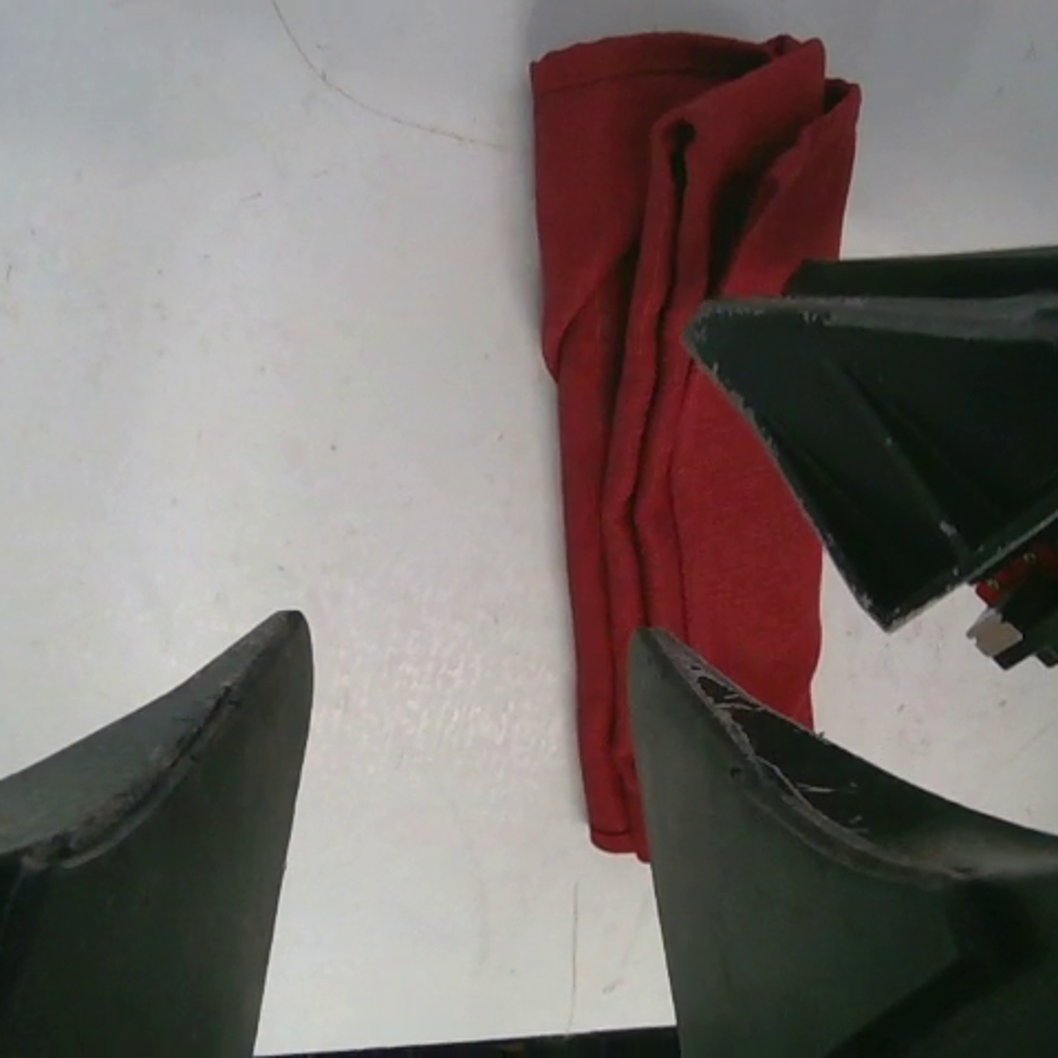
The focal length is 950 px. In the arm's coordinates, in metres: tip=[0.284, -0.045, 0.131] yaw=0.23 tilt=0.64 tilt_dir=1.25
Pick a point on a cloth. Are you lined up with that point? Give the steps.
Cloth: pixel (693, 126)
Where the gripper would land, going straight down: (303, 456)
Offset right in the picture ≈ 0.100 m
Offset up in the picture ≈ 0.083 m
Picture right, in the arm's axes = (cos(yaw), sin(yaw)) = (cos(0.23), sin(0.23)) = (0.974, 0.228)
Picture up, in the arm's axes = (-sin(yaw), cos(yaw)) = (-0.228, 0.974)
Move = offset right * picture right + offset up * picture up = 0.100 * (0.974, 0.228) + 0.083 * (-0.228, 0.974) = (0.078, 0.104) m
New position = tip + move = (0.284, -0.045) + (0.078, 0.104) = (0.362, 0.059) m
Length of the move = sqrt(0.078^2 + 0.104^2) = 0.130 m
Lined up (within 0.02 m)? 0.130 >= 0.02, so no
